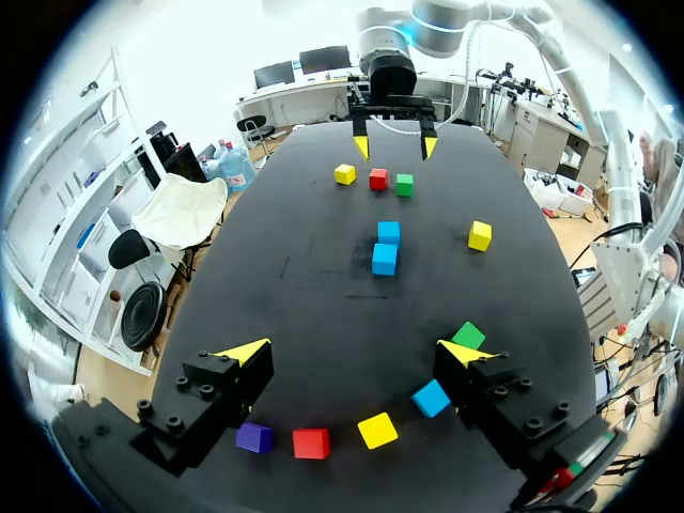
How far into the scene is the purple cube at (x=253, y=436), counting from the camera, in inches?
Maybe 6.4 inches.
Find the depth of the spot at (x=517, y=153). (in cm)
It's roughly 149.4 centimeters from the lens.
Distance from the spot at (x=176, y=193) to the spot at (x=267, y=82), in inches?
Around 93.2 inches.
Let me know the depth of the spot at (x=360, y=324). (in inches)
The depth is 10.5 inches.
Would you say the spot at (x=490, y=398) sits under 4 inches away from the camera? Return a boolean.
true
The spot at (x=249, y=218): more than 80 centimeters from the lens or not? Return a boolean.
false
